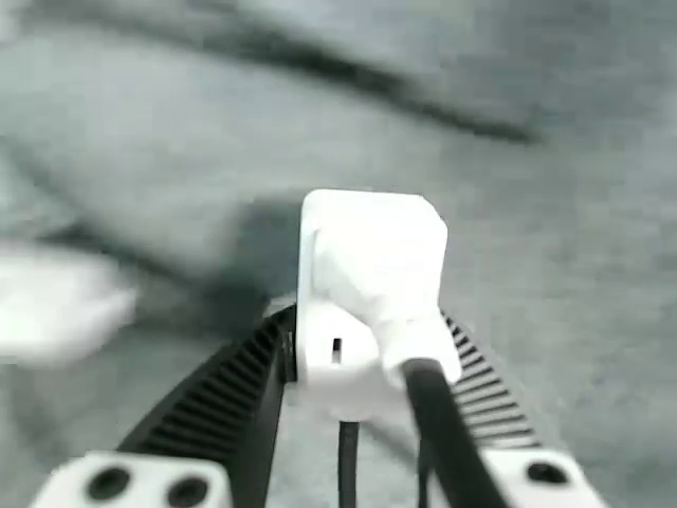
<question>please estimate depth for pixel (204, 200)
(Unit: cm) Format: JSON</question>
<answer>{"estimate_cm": 14}</answer>
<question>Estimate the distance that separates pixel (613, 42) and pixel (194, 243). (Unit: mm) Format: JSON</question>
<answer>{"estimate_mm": 128}</answer>
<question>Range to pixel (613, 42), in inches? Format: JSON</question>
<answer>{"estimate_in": 5}</answer>
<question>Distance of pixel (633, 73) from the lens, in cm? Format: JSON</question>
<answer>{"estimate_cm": 12}</answer>
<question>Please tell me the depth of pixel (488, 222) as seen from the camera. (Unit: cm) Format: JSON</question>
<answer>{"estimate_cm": 14}</answer>
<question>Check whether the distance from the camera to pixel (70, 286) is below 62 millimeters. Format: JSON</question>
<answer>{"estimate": false}</answer>
